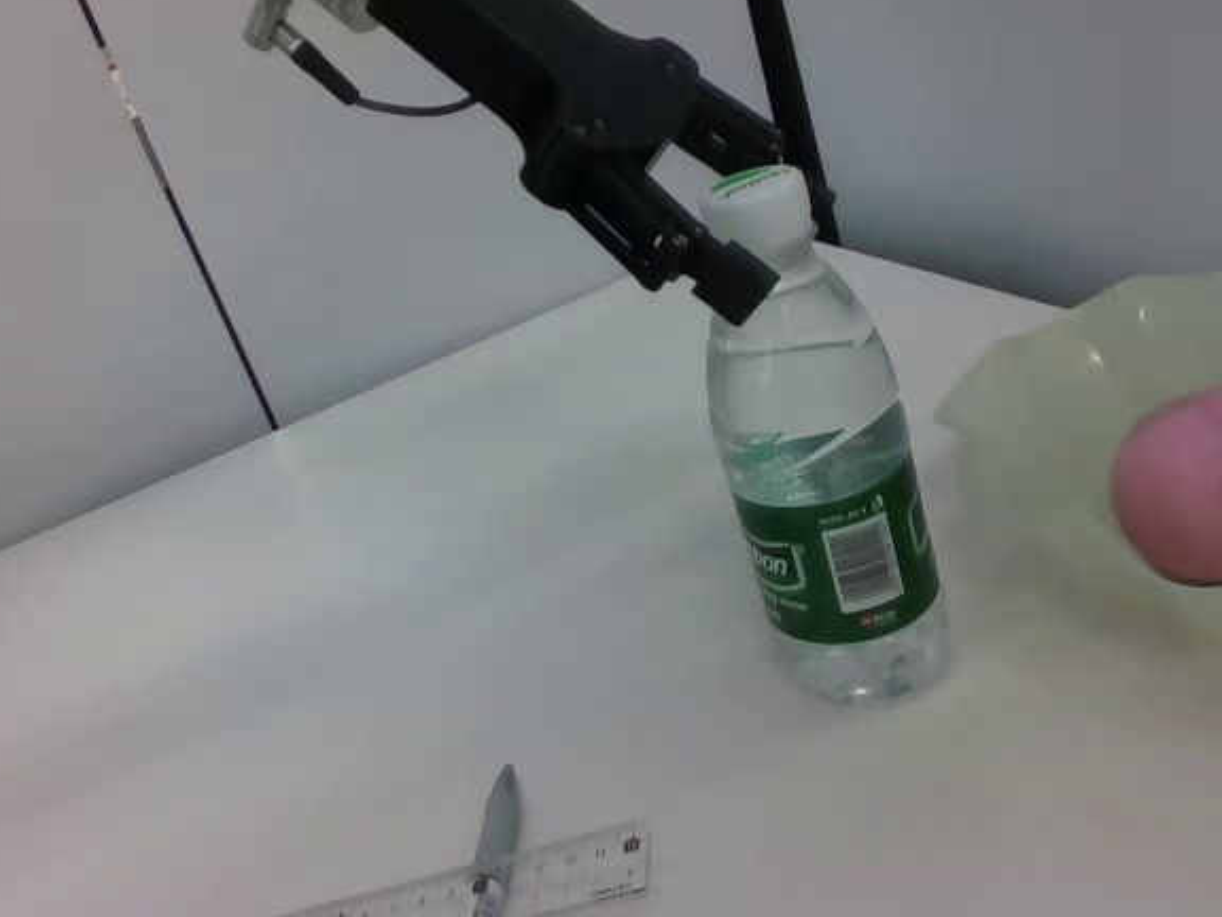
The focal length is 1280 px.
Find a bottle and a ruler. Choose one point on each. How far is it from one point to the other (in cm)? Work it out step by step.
Bottle: pixel (809, 417), depth: about 38.7 cm
Ruler: pixel (565, 875), depth: about 39.8 cm
Gap in the image plane: about 15.9 cm
Depth gap = 39.8 - 38.7 = 1.1 cm
Total distance = sqrt(gap in the image plane^2 + depth gap^2) = sqrt(15.9^2 + 1.1^2) = 15.9 cm
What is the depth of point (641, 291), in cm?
86.0
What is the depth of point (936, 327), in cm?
67.2
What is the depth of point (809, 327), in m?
0.384
